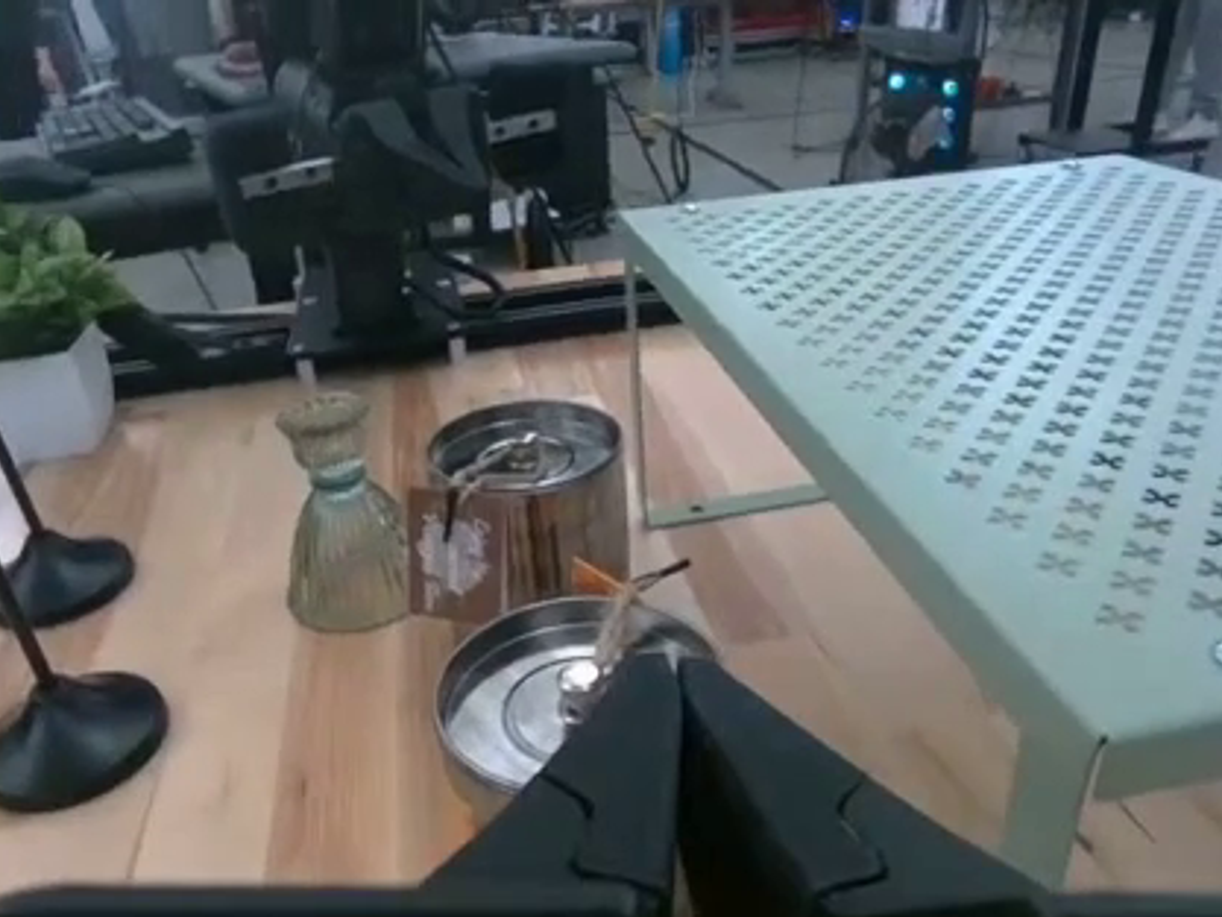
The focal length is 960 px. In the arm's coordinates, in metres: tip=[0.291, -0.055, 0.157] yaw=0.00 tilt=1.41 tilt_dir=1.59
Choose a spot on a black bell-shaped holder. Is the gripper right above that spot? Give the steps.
Black bell-shaped holder: at (86, 730)
Spot straight below the gripper: below the picture
Error right in the picture ≈ -0.209 m
Error up in the picture ≈ 0.181 m
Picture right, in the arm's axes = (cos(yaw), sin(yaw)) = (cos(0.00), sin(0.00)) = (1.000, 0.000)
Picture up, in the arm's axes = (-sin(yaw), cos(yaw)) = (0.000, 1.000)
Move = error right × picture right + error up × picture up = -0.209 × (1.000, 0.000) + 0.181 × (0.000, 1.000) = (-0.209, 0.181) m
Target = tip + move = (0.291, -0.055) + (-0.209, 0.181) = (0.082, 0.126) m
Distance to move = √((-0.209)² + 0.181²) = 0.276 m
Lined up (within 0.02 m)? 0.276 ≥ 0.02, so no
